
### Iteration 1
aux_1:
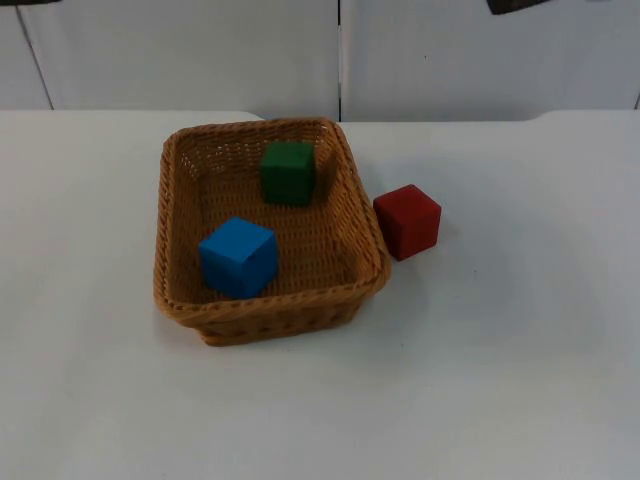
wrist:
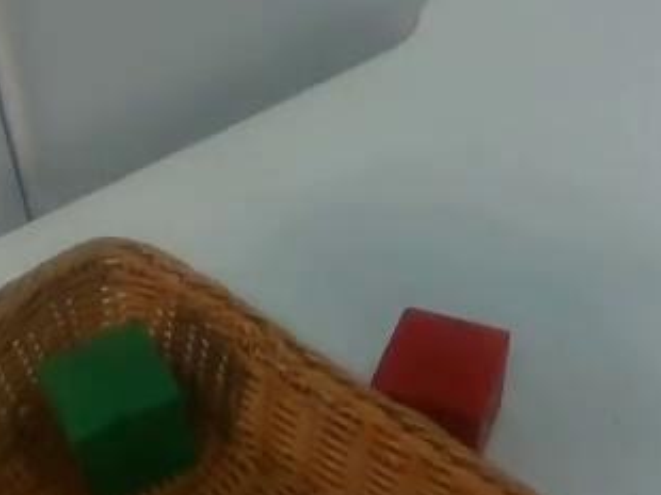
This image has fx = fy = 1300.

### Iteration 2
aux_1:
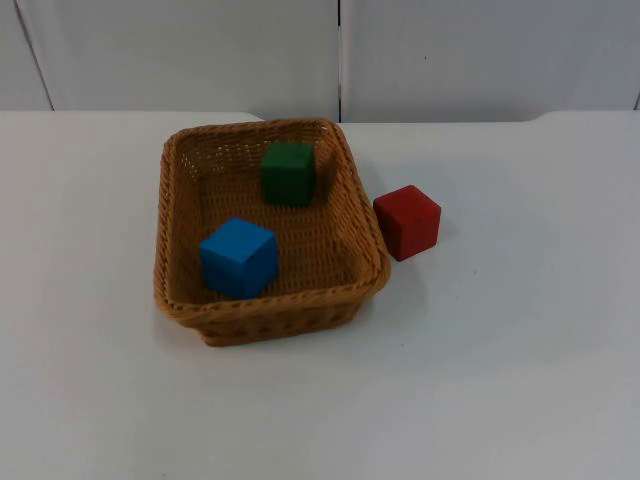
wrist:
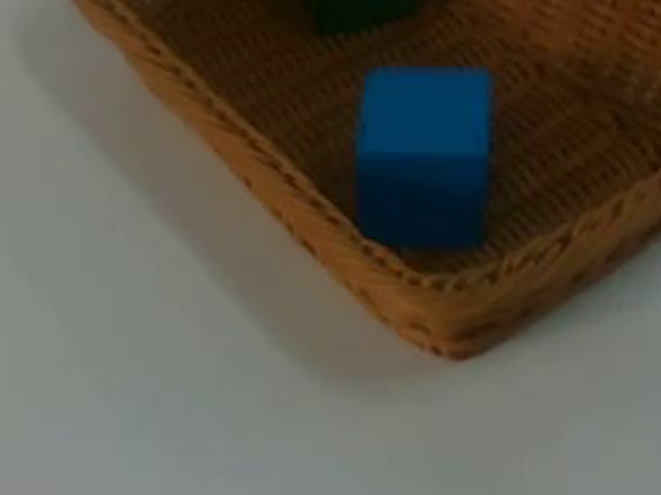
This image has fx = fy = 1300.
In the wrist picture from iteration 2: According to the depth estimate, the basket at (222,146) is 0.50 meters from the camera.
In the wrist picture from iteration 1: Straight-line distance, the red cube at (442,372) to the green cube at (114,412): 0.14 meters.
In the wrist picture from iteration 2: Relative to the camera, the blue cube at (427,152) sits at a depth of 0.48 meters.
